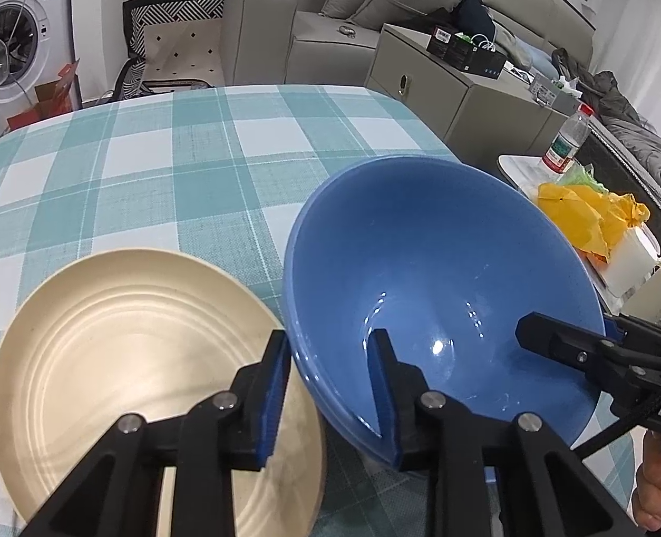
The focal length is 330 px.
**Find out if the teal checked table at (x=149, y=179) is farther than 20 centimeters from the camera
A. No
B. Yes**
B

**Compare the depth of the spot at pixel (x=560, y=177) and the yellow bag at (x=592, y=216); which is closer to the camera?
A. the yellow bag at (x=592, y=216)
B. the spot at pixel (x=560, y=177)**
A

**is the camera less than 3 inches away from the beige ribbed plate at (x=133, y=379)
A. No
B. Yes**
A

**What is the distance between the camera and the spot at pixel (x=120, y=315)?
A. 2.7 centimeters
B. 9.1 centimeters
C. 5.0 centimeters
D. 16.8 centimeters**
D

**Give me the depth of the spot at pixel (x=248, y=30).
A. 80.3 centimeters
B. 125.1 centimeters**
A

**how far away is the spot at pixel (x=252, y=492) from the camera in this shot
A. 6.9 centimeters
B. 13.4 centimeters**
B

